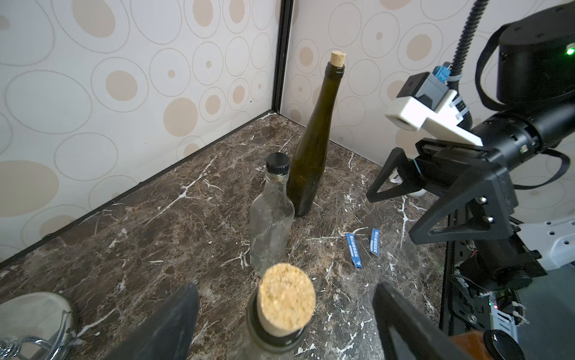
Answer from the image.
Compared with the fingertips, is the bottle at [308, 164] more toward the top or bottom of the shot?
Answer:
top
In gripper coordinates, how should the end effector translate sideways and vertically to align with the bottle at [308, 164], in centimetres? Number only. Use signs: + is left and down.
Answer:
[-4.7, 7.0]
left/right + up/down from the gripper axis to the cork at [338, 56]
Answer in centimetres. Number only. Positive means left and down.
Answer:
[-7.8, -10.4]
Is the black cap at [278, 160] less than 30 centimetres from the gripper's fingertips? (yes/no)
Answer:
yes
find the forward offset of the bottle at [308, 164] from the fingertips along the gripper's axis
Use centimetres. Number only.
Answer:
31.2
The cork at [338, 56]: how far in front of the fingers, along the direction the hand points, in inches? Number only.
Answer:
10.8
